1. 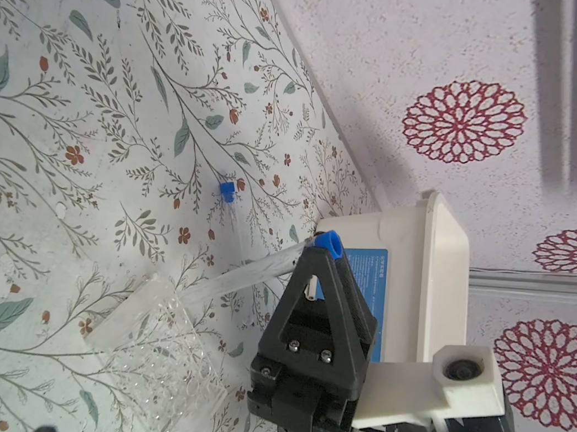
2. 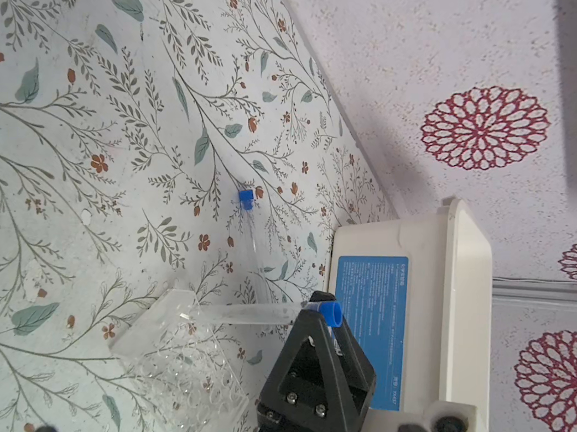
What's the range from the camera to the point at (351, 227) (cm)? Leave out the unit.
57.0
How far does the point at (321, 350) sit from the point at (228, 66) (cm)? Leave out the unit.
30.2
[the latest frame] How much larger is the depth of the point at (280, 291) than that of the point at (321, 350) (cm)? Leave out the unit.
22.8
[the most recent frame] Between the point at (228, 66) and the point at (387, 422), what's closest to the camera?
point at (387, 422)
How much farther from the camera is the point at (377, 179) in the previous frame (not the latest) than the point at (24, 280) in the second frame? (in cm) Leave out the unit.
58.2
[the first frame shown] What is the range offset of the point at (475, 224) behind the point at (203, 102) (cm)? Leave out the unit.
45.9
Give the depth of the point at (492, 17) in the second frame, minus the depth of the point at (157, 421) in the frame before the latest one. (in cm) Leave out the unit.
18.7
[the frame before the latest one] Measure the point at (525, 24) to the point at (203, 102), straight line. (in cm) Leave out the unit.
40.8
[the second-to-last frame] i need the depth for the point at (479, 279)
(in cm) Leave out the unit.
97.4
